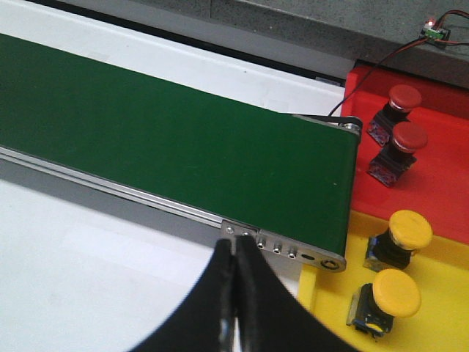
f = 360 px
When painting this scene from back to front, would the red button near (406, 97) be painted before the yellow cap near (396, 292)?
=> yes
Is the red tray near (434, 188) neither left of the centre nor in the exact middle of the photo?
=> yes
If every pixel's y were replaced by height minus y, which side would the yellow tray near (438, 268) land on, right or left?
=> right
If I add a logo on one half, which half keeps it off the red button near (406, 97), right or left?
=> left
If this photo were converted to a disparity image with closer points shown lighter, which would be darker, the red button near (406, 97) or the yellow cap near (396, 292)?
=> the red button
